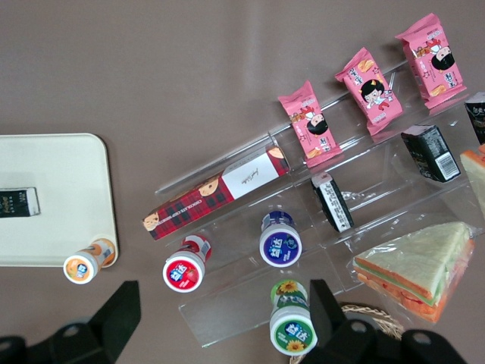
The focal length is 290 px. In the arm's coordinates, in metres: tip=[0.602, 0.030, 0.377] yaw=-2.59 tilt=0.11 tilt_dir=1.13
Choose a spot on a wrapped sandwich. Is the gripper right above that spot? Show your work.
Wrapped sandwich: pixel (416, 264)
Spot straight below the gripper: (257, 183)
Error right in the image ≈ 0.181 m
Error up in the image ≈ -0.072 m
Image right, in the arm's axes = (cos(yaw), sin(yaw)) = (cos(-2.59), sin(-2.59)) = (-0.852, -0.524)
Image up, in the arm's axes = (-sin(yaw), cos(yaw)) = (0.524, -0.852)
Move = error right × image right + error up × image up = 0.181 × (-0.852, -0.524) + (-0.072) × (0.524, -0.852) = (-0.192, -0.034) m
Target = tip + move = (0.602, 0.030) + (-0.192, -0.034) = (0.410, -0.004) m
Length of the move = √((-0.192)² + (-0.034)²) = 0.195 m
Lined up (within 0.02 m)? 0.195 ≥ 0.02, so no
